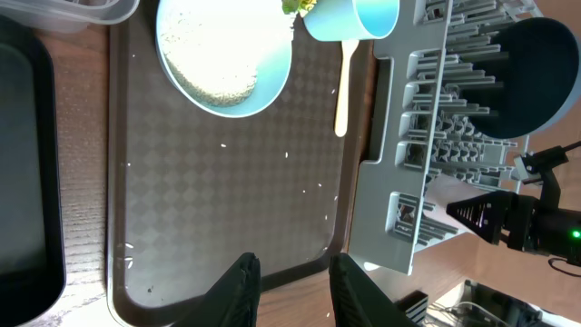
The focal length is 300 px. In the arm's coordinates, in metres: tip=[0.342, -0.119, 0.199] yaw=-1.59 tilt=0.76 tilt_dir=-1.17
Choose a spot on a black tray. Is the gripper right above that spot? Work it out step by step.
Black tray: at (31, 228)
Going straight down, the gripper lands at: (133, 171)
Error right in the picture ≈ -0.069 m
Error up in the picture ≈ -0.033 m
Picture right, in the arm's axes = (cos(yaw), sin(yaw)) = (cos(-1.59), sin(-1.59)) = (-0.019, -1.000)
Picture up, in the arm's axes = (-sin(yaw), cos(yaw)) = (1.000, -0.019)
Move = error right × picture right + error up × picture up = -0.069 × (-0.019, -1.000) + (-0.033) × (1.000, -0.019) = (-0.032, 0.070) m
New position = tip + move = (0.342, -0.119) + (-0.032, 0.070) = (0.310, -0.049) m
Length of the move = √((-0.032)² + 0.070²) = 0.077 m
Lined up (within 0.02 m)? 0.077 ≥ 0.02, so no
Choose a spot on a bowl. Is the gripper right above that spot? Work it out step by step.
Bowl: at (273, 68)
Going straight down, the gripper lands at: (133, 171)
Error right in the picture ≈ 0.121 m
Error up in the picture ≈ 0.091 m
Picture right, in the arm's axes = (cos(yaw), sin(yaw)) = (cos(-1.59), sin(-1.59)) = (-0.019, -1.000)
Picture up, in the arm's axes = (-sin(yaw), cos(yaw)) = (1.000, -0.019)
Move = error right × picture right + error up × picture up = 0.121 × (-0.019, -1.000) + 0.091 × (1.000, -0.019) = (0.089, -0.123) m
New position = tip + move = (0.342, -0.119) + (0.089, -0.123) = (0.431, -0.242) m
Length of the move = √(0.089² + (-0.123)²) = 0.152 m
Lined up (within 0.02 m)? 0.152 ≥ 0.02, so no
